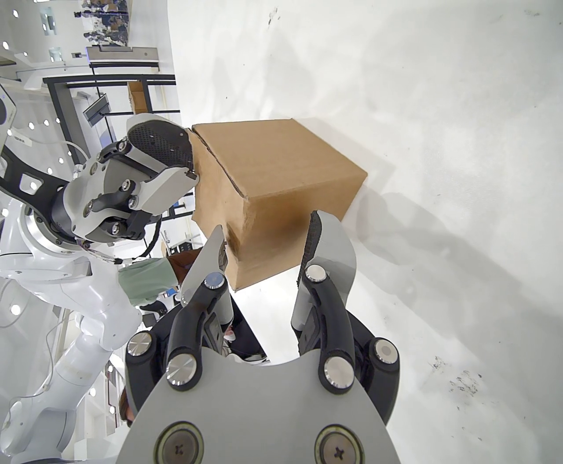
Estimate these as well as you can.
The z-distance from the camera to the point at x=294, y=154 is 11 cm.
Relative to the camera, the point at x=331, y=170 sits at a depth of 11 cm.
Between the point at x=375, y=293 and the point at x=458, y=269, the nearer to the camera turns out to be the point at x=458, y=269.
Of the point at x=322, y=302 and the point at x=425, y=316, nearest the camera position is the point at x=322, y=302.
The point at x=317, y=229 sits 10 cm from the camera.
